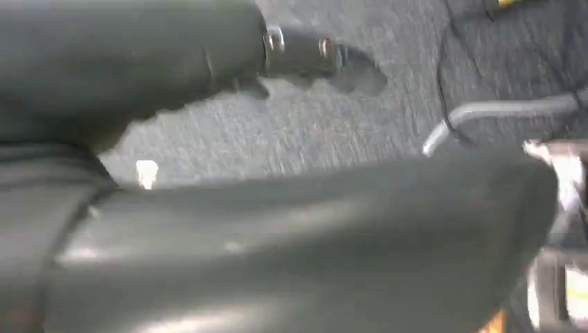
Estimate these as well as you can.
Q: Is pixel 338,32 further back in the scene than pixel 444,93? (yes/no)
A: yes
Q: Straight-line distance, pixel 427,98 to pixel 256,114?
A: About 42.6 cm, straight-line.
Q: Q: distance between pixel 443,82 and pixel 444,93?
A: Roughly 2.4 cm.
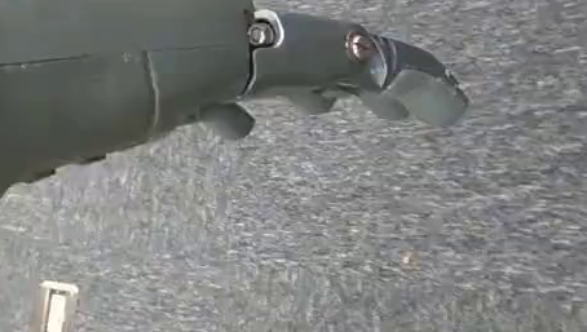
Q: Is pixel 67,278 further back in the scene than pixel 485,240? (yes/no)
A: yes
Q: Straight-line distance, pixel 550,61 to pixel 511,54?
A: About 4.2 cm, straight-line.
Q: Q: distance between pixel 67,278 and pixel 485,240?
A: Roughly 72.5 cm.
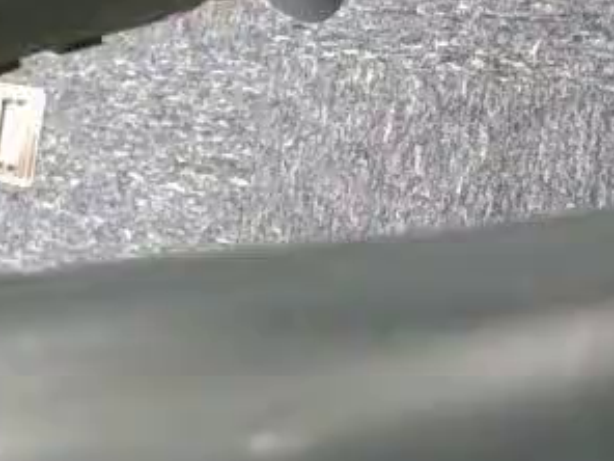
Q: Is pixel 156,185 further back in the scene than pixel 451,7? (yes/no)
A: yes
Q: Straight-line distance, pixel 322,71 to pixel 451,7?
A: About 13.6 cm, straight-line.
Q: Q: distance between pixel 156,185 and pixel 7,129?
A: Roughly 26.4 cm.
